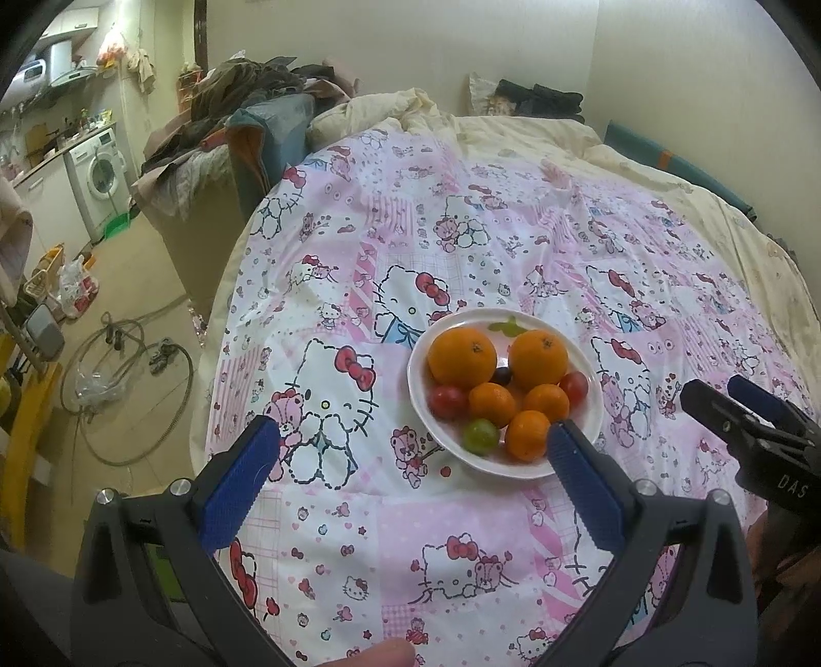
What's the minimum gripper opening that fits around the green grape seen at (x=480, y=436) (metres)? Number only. 0.029
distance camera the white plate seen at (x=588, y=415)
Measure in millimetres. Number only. 263
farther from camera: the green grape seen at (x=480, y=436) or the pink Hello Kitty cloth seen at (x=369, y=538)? green grape
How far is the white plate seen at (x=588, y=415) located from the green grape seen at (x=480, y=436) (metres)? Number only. 0.120
